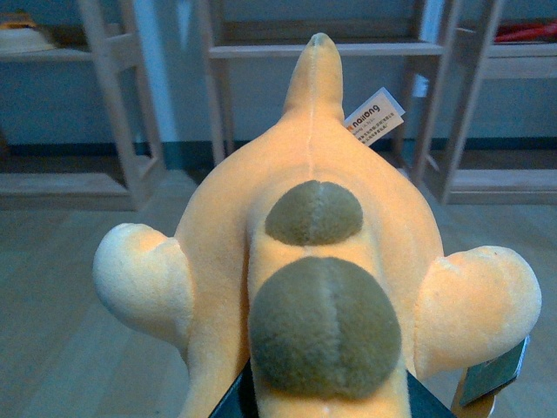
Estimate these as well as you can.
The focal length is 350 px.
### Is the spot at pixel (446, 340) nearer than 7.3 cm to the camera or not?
no

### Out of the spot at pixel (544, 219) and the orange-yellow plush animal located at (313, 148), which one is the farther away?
spot at pixel (544, 219)

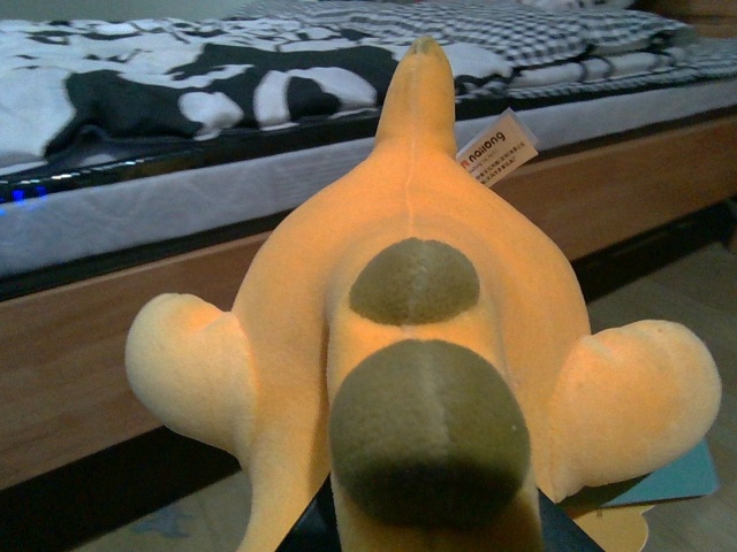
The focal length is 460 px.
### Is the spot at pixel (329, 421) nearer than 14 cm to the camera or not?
yes

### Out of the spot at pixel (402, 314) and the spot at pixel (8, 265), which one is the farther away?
spot at pixel (8, 265)

